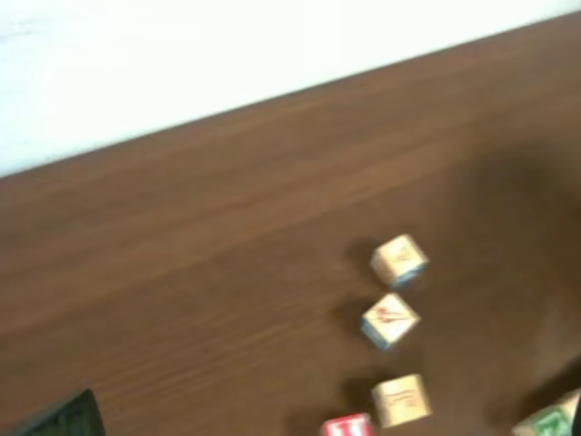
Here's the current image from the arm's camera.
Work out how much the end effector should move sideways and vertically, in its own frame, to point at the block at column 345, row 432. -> 0.1 in right, 7.9 in down
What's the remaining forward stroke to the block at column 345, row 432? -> Approx. 7.0 in
